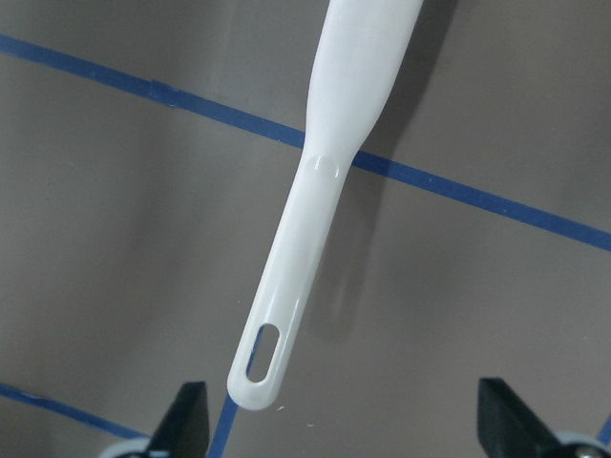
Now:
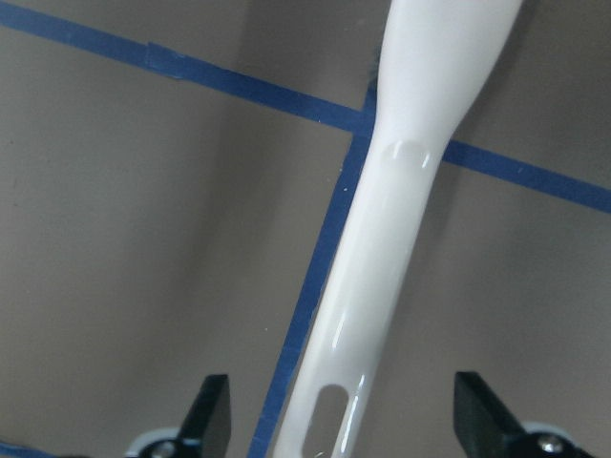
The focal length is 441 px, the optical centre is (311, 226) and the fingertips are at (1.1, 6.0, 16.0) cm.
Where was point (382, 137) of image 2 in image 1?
[307, 153]
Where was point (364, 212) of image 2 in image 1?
[294, 208]
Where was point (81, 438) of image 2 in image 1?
[90, 392]
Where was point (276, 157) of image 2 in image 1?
[246, 168]
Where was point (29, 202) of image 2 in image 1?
[58, 197]
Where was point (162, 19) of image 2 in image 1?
[163, 63]
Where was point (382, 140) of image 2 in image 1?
[307, 155]
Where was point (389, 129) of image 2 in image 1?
[312, 146]
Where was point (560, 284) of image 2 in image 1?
[461, 272]
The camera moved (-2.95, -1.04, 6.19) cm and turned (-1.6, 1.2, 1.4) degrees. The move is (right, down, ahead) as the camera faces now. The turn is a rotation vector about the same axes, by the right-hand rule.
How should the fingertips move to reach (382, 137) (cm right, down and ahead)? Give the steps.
In image 1: (307, 153)
Lens distortion: small
Without the rotation = (307, 153) rotated by (1.6, -1.2, -1.4) degrees = (296, 140)
Disparity in x = 296 − 382 = -86 px
Pixels from centre = 296 − 311 = -15 px
Depth = (focal length × move right − pixels from centre × move ahead) ÷ disparity = (441 × (-2.95) − (-15) × 6.19) ÷ (-86) = (-1300.95 − (-92.85)) ÷ (-86) = -1208.1 ÷ (-86) = 14.0 cm
Right of the camera = (x − centre x) × depth ÷ focal length = (382 − 311) × 14.0 ÷ 441 = 2.3 cm
Down from the camera = (y − centre y) × depth ÷ focal length = (137 − 226) × 14.0 ÷ 441 = -2.8 cm
From the fingertips = (right, down, depth) − fingertips = (2.3, -2.8, 14.0) − (1.1, 6.0, 16.0) = (1.2, -8.8, -2.0) cm
Between the fingers? no
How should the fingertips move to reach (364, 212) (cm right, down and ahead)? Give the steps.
In image 1: (294, 208)
Lens distortion: small
Without the rotation = (294, 208) rotated by (1.6, -1.2, -1.4) degrees = (284, 196)
Disparity in x = 284 − 364 = -80 px
Pixels from centre = 284 − 311 = -27 px
Depth = (focal length × move right − pixels from centre × move ahead) ÷ disparity = (441 × (-2.95) − (-27) × 6.19) ÷ (-80) = (-1300.95 − (-167.13)) ÷ (-80) = -1133.82 ÷ (-80) = 14.2 cm
Right of the camera = (x − centre x) × depth ÷ focal length = (364 − 311) × 14.2 ÷ 441 = 1.7 cm
Down from the camera = (y − centre y) × depth ÷ focal length = (212 − 226) × 14.2 ÷ 441 = -0.5 cm
From the fingertips = (right, down, depth) − fingertips = (1.7, -0.5, 14.2) − (1.1, 6.0, 16.0) = (0.6, -6.5, -1.8) cm
Between the fingers? no
